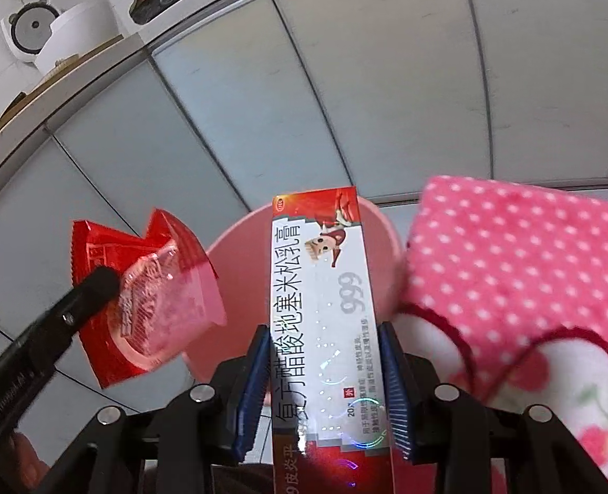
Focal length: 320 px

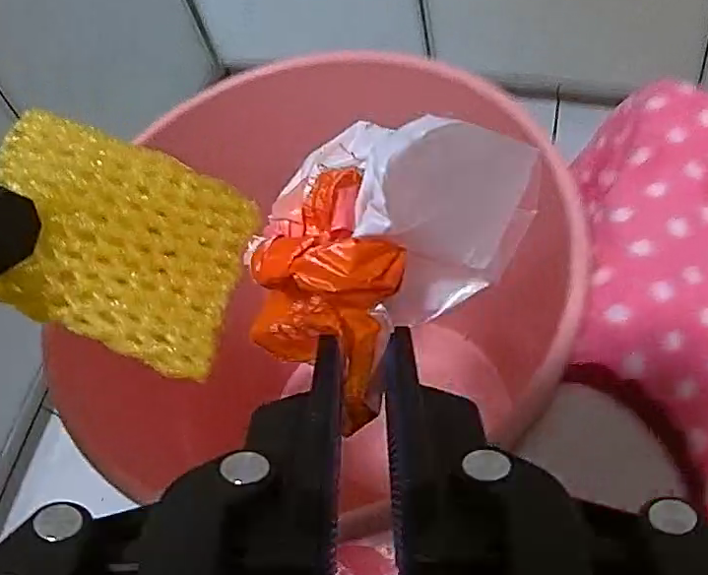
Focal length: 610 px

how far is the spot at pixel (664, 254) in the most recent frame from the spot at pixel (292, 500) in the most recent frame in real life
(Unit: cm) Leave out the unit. 16.6
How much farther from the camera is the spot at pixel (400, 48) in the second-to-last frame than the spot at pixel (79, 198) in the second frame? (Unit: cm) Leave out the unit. 42.3
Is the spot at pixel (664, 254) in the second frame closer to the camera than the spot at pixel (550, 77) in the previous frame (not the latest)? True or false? true
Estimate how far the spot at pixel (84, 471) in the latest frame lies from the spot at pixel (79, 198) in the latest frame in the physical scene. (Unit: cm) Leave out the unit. 67.5
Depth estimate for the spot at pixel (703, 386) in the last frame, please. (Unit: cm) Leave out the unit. 17.2
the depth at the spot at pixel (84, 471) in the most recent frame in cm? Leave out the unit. 70.5
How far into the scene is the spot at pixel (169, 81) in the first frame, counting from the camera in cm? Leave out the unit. 74.9
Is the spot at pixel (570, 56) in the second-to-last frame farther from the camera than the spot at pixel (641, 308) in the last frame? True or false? true
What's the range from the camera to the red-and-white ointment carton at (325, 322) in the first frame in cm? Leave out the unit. 11.4
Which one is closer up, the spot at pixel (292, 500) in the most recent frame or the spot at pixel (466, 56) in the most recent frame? spot at pixel (292, 500) in the most recent frame
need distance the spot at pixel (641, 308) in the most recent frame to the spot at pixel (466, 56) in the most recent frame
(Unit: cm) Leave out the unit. 71.4
